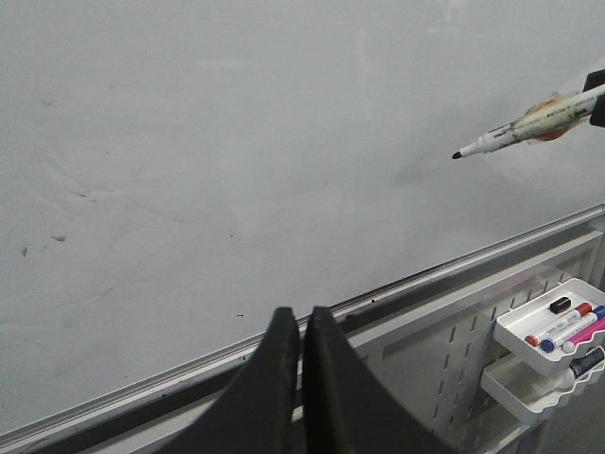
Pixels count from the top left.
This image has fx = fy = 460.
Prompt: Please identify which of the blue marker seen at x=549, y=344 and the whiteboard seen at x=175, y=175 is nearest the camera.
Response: The whiteboard.

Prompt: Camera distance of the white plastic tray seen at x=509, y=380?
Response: 64.6 cm.

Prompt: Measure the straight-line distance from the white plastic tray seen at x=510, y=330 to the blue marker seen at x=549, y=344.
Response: 4.6 cm.

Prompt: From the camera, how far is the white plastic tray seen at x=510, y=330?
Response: 61.6 cm.

